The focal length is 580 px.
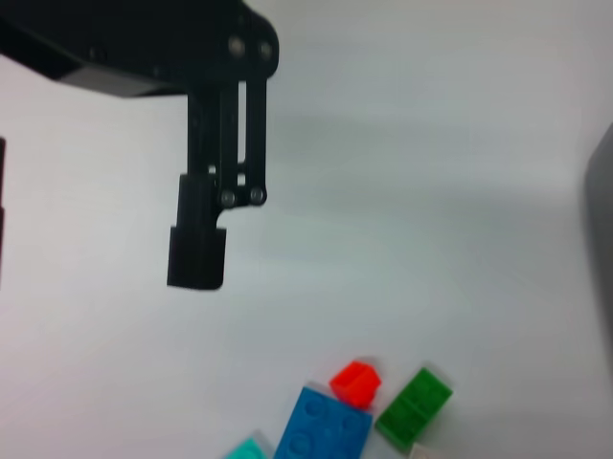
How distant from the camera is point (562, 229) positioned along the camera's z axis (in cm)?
29.5

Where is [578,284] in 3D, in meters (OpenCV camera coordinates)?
(0.126, 0.024, 0.278)

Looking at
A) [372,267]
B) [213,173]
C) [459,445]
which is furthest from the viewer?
[372,267]

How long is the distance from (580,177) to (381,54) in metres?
0.138

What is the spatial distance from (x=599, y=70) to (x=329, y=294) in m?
0.233

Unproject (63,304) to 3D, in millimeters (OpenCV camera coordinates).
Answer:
(-111, 32, 261)

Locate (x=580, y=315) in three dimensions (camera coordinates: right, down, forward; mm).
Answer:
(123, 38, 269)

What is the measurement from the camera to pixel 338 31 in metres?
0.372

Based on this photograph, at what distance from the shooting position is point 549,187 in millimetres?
309

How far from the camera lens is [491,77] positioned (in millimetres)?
354

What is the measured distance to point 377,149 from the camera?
0.319m

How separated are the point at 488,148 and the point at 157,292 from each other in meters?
0.193

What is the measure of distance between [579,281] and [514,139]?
0.300 ft

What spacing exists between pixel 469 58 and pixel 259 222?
6.99 inches

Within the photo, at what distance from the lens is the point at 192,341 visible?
0.833 ft

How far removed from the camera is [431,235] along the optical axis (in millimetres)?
289

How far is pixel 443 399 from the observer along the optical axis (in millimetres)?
236

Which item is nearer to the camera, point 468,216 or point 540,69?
point 468,216

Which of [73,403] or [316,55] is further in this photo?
[316,55]

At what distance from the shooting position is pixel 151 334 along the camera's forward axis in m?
0.255

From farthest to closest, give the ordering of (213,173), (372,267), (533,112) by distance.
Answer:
(533,112), (372,267), (213,173)

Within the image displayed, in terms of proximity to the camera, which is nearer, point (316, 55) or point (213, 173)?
point (213, 173)

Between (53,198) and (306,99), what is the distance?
0.482 ft
